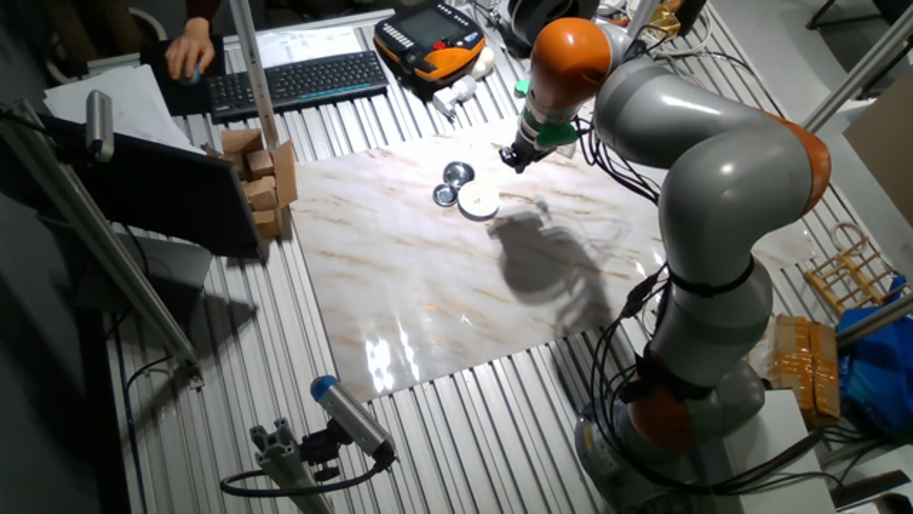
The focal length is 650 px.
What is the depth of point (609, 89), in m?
0.926
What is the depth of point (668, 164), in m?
0.909
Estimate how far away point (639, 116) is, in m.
0.884
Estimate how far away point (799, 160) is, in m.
0.757
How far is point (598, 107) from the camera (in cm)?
94.4
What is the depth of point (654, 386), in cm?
95.3
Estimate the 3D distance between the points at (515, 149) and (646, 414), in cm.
59.2
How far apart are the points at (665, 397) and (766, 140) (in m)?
0.389
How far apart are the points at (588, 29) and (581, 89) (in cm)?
9.2
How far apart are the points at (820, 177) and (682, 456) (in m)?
0.460
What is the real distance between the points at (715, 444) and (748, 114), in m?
0.484
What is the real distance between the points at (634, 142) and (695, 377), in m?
0.342
